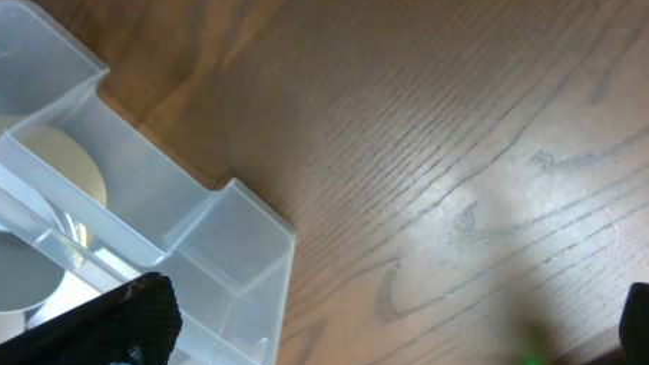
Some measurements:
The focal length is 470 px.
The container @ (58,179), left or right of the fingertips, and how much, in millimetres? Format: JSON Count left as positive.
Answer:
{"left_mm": 155}
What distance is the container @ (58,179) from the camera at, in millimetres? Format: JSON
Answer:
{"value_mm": 213}
